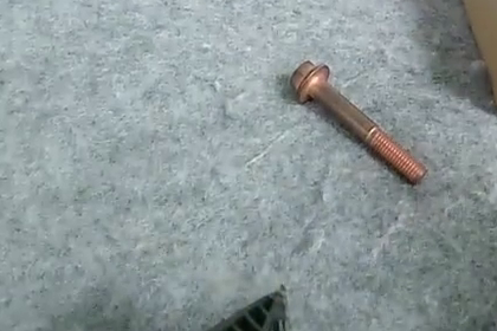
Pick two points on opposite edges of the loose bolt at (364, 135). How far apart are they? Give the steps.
Actual size ≈ 7.6 cm
Edges: (297, 68), (412, 183)
Apparent size = √((412 - 297)² + (183 - 68)²) = 163 px
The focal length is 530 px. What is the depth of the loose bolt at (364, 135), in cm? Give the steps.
Depth = focal length · actual size / apparent size = 530 · 7.6 / 163 = 24.7 cm
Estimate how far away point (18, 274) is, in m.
0.199
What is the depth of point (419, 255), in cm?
21.6
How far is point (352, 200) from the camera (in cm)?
22.7
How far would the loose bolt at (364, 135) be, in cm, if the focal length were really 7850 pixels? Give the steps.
Depth = focal length · actual size / apparent size = 7850 · 7.6 / 163 = 366.0 cm
